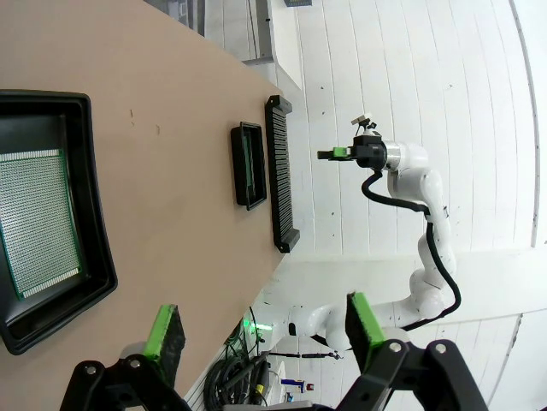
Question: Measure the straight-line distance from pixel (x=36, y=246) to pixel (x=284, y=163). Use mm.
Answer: Approximately 829 mm.

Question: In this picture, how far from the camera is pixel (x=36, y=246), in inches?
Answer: Approximately 8.2 in.

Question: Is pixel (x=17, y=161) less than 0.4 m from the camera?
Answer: Yes.

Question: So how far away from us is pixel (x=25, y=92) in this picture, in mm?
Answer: Approximately 167 mm.

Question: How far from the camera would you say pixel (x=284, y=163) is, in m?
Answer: Approximately 0.983 m.

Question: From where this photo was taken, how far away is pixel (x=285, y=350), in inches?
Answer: Approximately 91.7 in.

